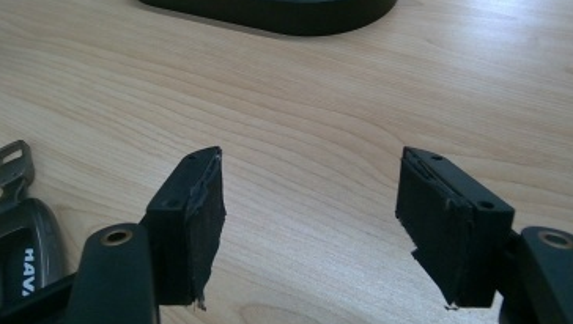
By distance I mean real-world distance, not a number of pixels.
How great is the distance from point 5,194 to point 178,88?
12.5 cm

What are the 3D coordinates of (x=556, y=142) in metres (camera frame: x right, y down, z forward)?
(0.153, -0.011, 0.195)

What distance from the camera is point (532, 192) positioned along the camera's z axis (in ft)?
0.58

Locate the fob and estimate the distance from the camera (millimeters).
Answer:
(16, 247), 170 millimeters

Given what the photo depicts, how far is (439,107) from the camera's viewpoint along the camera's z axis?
219 millimetres

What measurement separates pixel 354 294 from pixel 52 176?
19.7 cm

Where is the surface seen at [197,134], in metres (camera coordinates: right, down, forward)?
(-0.059, -0.018, 0.225)

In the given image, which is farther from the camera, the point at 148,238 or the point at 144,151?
the point at 144,151

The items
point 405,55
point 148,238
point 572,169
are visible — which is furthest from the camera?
point 405,55

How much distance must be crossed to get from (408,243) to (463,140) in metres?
0.08

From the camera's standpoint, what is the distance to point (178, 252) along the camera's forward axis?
0.07 meters

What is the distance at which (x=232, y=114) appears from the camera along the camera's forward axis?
9.16 inches

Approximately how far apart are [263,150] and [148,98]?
0.10 metres

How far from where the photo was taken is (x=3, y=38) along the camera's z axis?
0.33m

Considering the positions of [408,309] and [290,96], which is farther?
[290,96]

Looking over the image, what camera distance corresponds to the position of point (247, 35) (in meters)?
0.29

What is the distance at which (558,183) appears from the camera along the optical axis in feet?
0.59

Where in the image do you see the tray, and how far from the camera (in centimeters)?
(263, 5), 26.9 centimeters

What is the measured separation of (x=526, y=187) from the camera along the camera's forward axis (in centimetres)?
18.0
